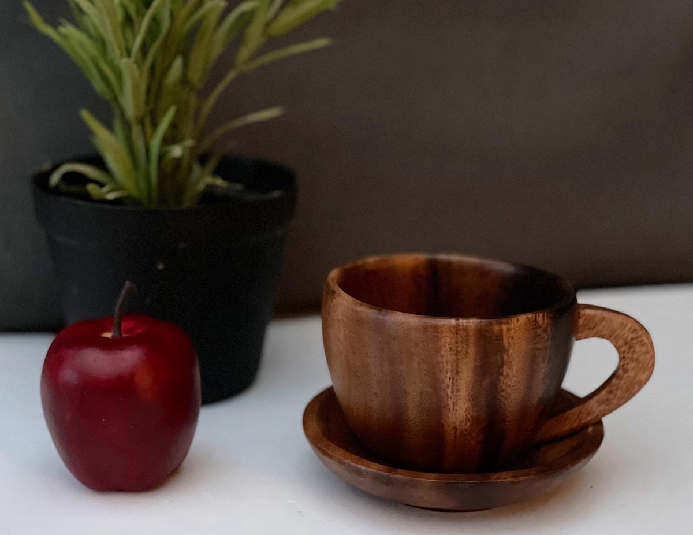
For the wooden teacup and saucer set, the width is 5.0 inches.
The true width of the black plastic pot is 4.2 inches.
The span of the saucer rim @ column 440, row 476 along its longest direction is 4.0 inches.
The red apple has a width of 2.4 inches.
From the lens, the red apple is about 18.1 inches away.
